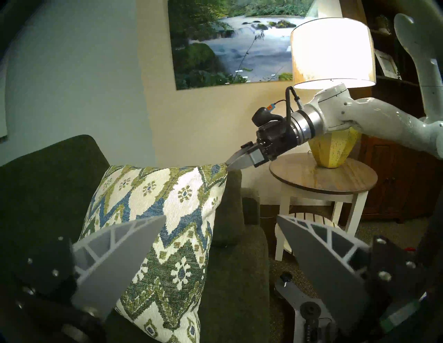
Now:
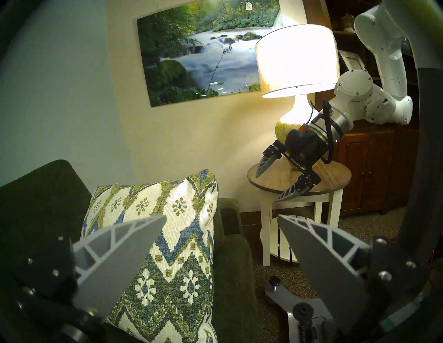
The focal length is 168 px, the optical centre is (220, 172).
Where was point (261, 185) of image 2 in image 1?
[284, 178]
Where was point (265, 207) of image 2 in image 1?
[285, 202]
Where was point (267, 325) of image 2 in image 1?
[272, 319]
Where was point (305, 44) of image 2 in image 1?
[343, 37]
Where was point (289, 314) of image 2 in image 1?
[296, 311]
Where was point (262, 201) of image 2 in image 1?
[283, 195]
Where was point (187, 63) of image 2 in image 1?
[216, 47]
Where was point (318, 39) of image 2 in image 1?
[353, 34]
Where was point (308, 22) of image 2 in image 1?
[344, 16]
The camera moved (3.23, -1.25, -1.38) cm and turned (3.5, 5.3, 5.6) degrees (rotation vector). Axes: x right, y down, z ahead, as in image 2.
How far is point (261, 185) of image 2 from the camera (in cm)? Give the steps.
Match in image 1: (284, 178)
Lens distortion: small
With the camera's turn undone = (284, 178) rotated by (-3.5, -5.3, -5.6) degrees = (268, 183)
Shift in x = 268 - 261 = 7 px, too small to triangulate
Depth ≈ 88.3 cm
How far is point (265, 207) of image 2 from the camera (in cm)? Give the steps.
Match in image 1: (285, 202)
Lens distortion: small
With the camera's turn undone = (285, 202) rotated by (-3.5, -5.3, -5.6) degrees = (271, 206)
Shift in x = 271 - 265 = 6 px, too small to triangulate
Depth ≈ 95.3 cm
